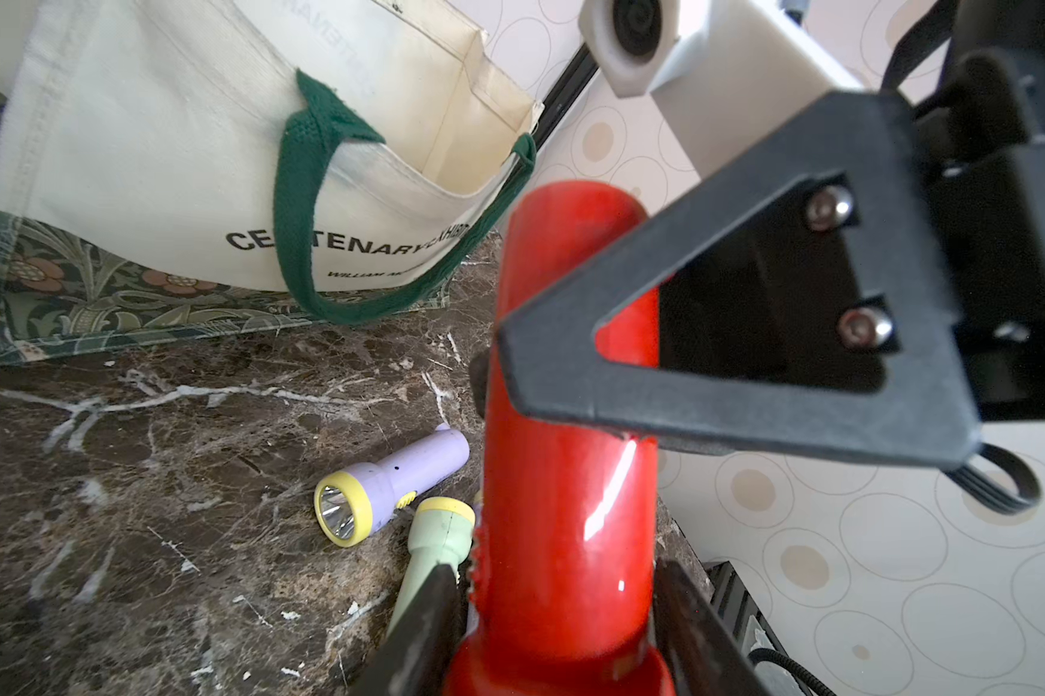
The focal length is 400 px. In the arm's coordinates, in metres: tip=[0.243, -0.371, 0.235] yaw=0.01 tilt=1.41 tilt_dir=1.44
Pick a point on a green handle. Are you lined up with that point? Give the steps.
Green handle: at (326, 123)
Spot straight below the gripper: (551, 586)
Gap right in the picture ≈ -0.110 m
Gap up in the picture ≈ 0.134 m
Picture right, in the arm's axes = (cos(yaw), sin(yaw)) = (cos(0.01), sin(0.01)) = (1.000, 0.010)
Picture up, in the arm's axes = (-sin(yaw), cos(yaw)) = (-0.010, 1.000)
Move = gap right × picture right + gap up × picture up = -0.110 × (1.000, 0.010) + 0.134 × (-0.010, 1.000) = (-0.111, 0.133) m
New position = tip + move = (0.243, -0.371) + (-0.111, 0.133) = (0.132, -0.238) m
Distance to move = √((-0.111)² + 0.133²) = 0.173 m
Lined up (within 0.02 m)? 0.173 ≥ 0.02, so no
